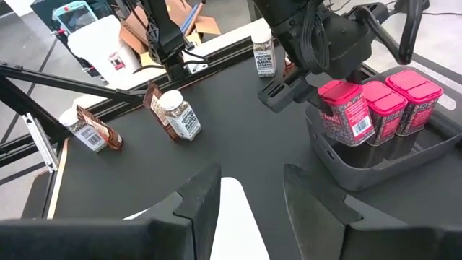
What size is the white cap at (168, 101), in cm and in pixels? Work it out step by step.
Real span ≈ 4.5 cm
Edge pixels: (160, 105), (181, 95)
Span in pixels = √((181 − 160)² + (105 − 95)²) = 23 px
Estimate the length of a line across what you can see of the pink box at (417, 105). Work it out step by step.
Real span ≈ 9.8 cm
Edge pixels: (411, 70), (422, 128)
Span in pixels = √((422 − 411)² + (128 − 70)²) = 59 px
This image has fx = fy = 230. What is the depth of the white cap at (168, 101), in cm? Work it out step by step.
Depth = focal length × real span ÷ span in pixels = 230 × 4.5 ÷ 23 = 45.0 cm
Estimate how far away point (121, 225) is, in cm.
3.4
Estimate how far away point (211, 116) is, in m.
0.543
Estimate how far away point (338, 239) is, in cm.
6.2
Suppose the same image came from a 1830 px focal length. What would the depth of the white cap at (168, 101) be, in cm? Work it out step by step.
Depth = focal length × real span ÷ span in pixels = 1830 × 4.5 ÷ 23 = 358.0 cm
